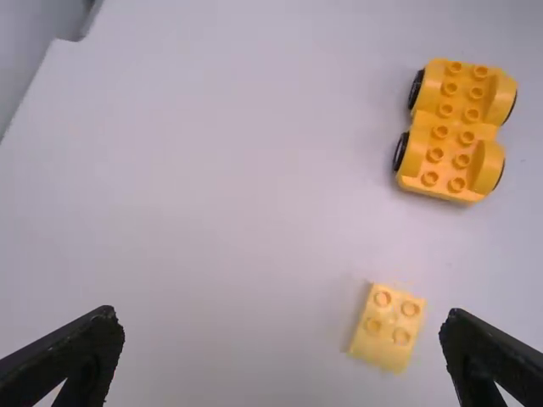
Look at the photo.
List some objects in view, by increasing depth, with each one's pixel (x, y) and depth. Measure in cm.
- yellow toy block: [390, 321]; 19.0 cm
- yellow toy block: [450, 150]; 20.9 cm

